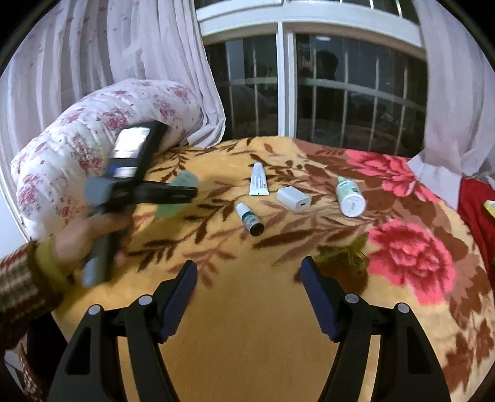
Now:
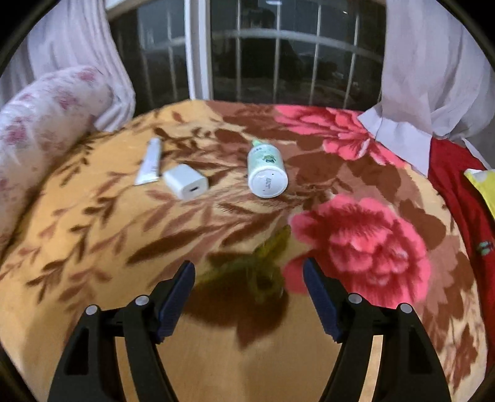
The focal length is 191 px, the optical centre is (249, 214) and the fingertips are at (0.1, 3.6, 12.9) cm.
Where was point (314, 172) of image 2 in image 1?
[377, 203]
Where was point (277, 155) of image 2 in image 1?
[357, 188]
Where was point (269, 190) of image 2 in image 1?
[352, 211]
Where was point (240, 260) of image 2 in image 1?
[338, 250]
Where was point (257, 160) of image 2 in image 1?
[347, 190]
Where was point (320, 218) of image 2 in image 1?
[384, 232]
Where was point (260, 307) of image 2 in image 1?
[352, 279]
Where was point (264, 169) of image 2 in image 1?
[353, 196]
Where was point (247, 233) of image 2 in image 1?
[341, 236]
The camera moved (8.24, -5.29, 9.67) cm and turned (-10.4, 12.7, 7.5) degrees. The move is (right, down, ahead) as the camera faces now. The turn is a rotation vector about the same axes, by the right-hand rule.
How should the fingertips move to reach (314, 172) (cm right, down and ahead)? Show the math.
In image 1: (377, 203)
Lens distortion: too large to triangulate
Estimated depth ≈ 26.8 cm
Right of the camera ≈ 9.8 cm
Down from the camera ≈ -6.4 cm
Offset = (right, down, depth) - fingertips = (9.8, -6.4, 26.8) - (0.1, 3.6, 12.9) = (9.7, -10.0, 13.9) cm
Between the fingers? no
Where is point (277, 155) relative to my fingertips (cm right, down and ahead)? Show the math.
In image 1: (357, 188)
Lens distortion: too large to triangulate
Estimated depth ≈ 22.9 cm
Right of the camera ≈ 3.5 cm
Down from the camera ≈ -7.4 cm
Offset = (right, down, depth) - fingertips = (3.5, -7.4, 22.9) - (0.1, 3.6, 12.9) = (3.4, -11.0, 10.0) cm
Between the fingers? no
